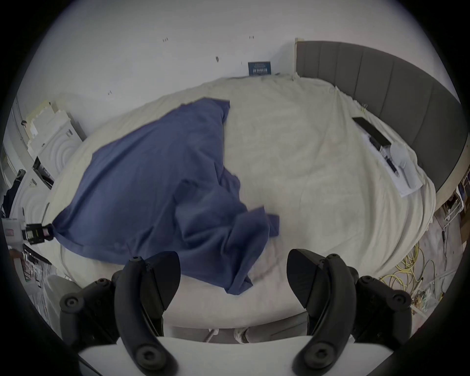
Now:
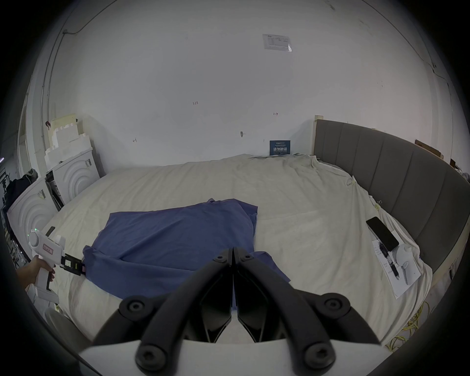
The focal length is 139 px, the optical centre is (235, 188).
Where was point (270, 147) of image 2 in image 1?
[249, 68]
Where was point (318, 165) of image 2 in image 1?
[299, 79]
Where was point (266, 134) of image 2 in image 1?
[243, 56]
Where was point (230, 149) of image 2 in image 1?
[207, 75]
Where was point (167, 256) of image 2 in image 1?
[140, 157]
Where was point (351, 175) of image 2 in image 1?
[334, 85]
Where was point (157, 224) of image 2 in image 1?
[133, 139]
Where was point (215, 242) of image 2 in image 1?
[185, 132]
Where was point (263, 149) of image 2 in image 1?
[242, 72]
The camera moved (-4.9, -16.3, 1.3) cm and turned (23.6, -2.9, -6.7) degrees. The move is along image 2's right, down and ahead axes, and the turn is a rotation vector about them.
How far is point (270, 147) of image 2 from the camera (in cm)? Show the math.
Same point in image 1: (249, 68)
Lens distortion: too large to triangulate
Estimated depth ≈ 109.2 cm
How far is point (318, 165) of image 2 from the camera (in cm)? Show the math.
Same point in image 1: (299, 79)
Lens distortion: too large to triangulate
Estimated depth ≈ 75.5 cm
